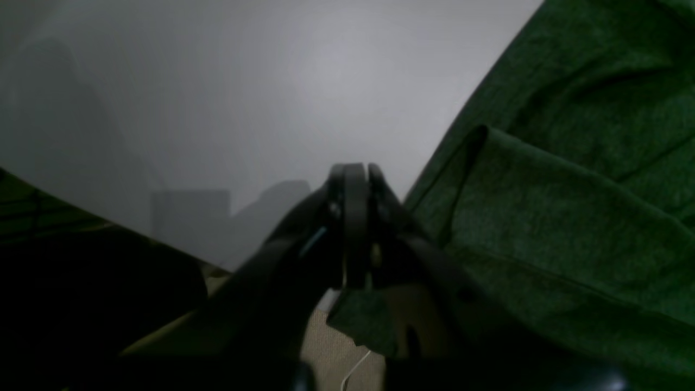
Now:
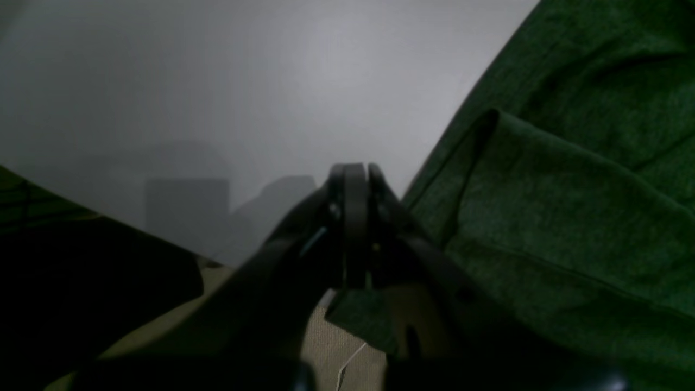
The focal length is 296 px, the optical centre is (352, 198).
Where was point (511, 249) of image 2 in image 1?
[502, 256]
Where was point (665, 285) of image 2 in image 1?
[652, 291]
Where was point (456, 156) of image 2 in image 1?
[450, 168]
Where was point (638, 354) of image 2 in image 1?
[629, 358]
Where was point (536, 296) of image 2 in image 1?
[528, 301]
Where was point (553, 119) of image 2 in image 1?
[540, 134]
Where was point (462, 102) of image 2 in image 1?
[454, 119]
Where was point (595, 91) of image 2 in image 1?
[579, 107]
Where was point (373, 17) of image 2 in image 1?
[371, 41]
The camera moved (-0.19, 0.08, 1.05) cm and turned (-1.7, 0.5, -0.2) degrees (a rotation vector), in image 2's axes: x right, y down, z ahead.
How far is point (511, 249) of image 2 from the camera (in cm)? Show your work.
In image 1: (502, 256)
Lens distortion: small
Without the rotation = (502, 256) rotated by (1.7, -0.5, 0.2) degrees = (498, 247)
Parallax in x = 498 − 511 = -13 px
Pixels from centre = 498 − 352 = 146 px
Depth = (focal length × move right − pixels from centre × move ahead) / parallax = (296 × (-0.19) − 146 × 1.05) / (-13) = (-56.24 − 153.3) / (-13) = -209.54 / (-13) = 16.1 cm
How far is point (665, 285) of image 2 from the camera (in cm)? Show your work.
In image 1: (652, 291)
Lens distortion: too large to triangulate
Depth by eye ≈ 16.1 cm
